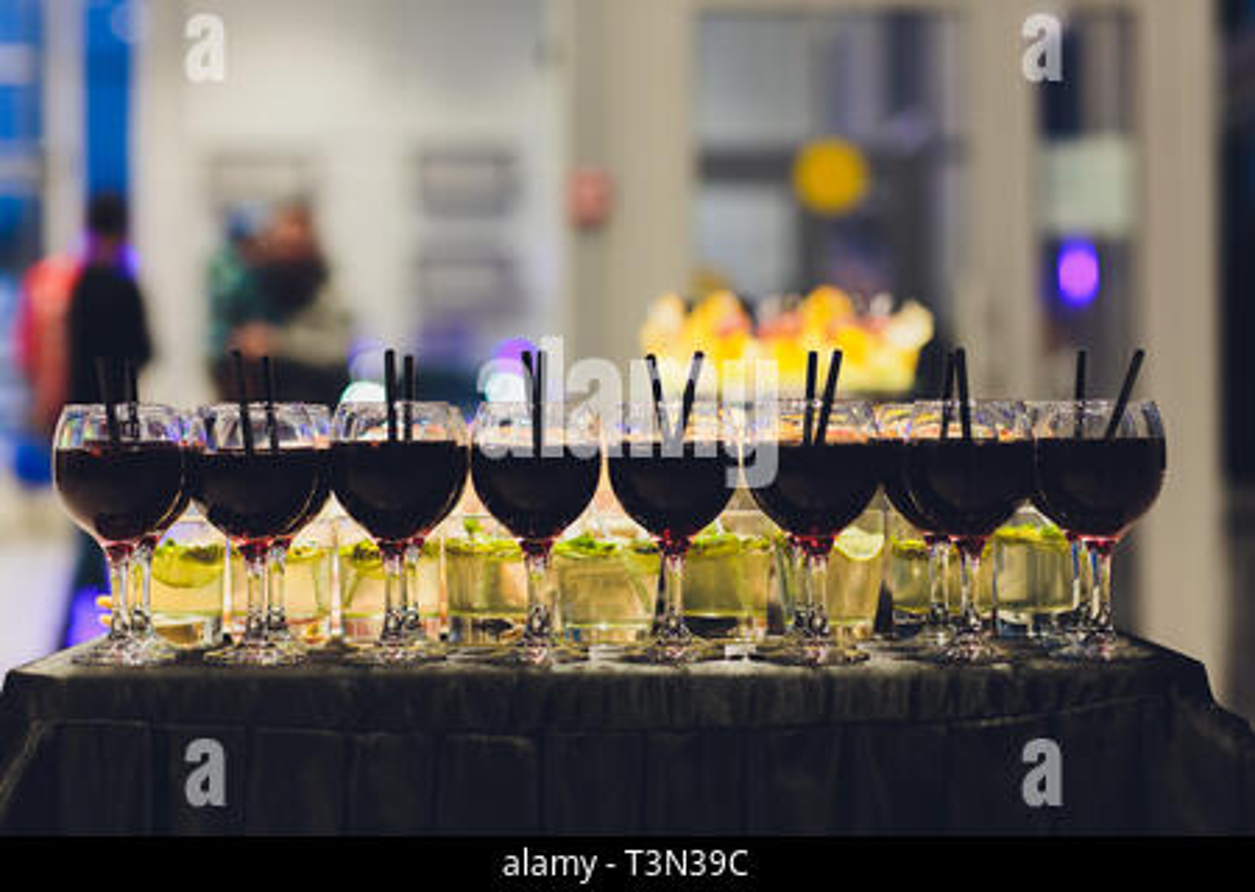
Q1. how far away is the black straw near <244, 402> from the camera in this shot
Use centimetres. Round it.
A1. 137

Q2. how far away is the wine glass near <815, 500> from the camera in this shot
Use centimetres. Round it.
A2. 136

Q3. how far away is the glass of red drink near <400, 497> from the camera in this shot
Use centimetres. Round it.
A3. 136

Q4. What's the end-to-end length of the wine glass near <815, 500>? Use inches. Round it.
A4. 6

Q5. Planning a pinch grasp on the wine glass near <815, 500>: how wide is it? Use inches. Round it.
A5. 3

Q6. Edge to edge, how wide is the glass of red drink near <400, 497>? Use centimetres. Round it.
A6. 7

